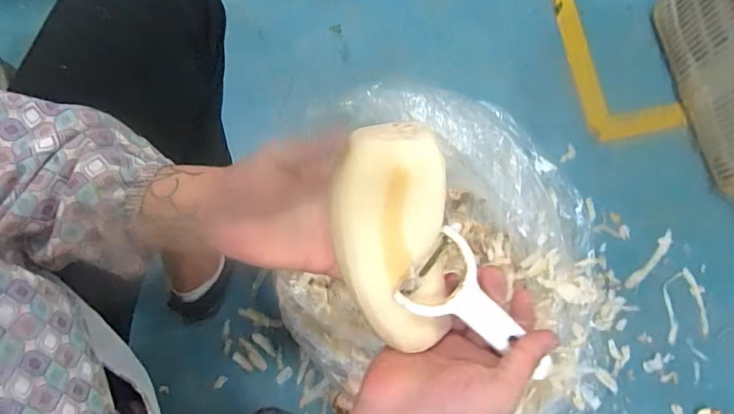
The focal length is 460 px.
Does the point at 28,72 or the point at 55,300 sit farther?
the point at 28,72

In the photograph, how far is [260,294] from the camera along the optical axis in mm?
756

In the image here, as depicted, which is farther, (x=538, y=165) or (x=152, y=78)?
(x=538, y=165)

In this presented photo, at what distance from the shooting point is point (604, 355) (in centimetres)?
76.7

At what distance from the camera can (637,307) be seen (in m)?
0.80

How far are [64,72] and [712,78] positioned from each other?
91.7 centimetres

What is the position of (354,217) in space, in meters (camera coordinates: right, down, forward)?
(-0.008, 0.007, 0.298)

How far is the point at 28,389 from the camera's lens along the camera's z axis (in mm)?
269

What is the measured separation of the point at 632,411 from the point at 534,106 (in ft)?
1.79

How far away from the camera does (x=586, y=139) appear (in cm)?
85.7

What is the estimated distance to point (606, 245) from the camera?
2.652 ft

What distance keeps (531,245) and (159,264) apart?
0.55 metres

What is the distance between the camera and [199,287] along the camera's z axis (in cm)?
67.7

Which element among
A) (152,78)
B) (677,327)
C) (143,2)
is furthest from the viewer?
(677,327)

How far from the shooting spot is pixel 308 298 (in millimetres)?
716

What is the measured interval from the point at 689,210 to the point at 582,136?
0.22 meters

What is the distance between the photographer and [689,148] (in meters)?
0.84

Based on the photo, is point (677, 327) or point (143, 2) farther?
point (677, 327)

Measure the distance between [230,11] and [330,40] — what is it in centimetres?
19.9

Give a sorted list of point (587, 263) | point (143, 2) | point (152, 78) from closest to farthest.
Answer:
1. point (143, 2)
2. point (152, 78)
3. point (587, 263)

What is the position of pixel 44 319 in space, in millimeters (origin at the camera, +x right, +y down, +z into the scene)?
(-215, 75, 297)

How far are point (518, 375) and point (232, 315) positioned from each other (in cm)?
55.0

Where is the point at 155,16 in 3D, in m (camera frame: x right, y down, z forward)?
(-0.189, -0.171, 0.398)
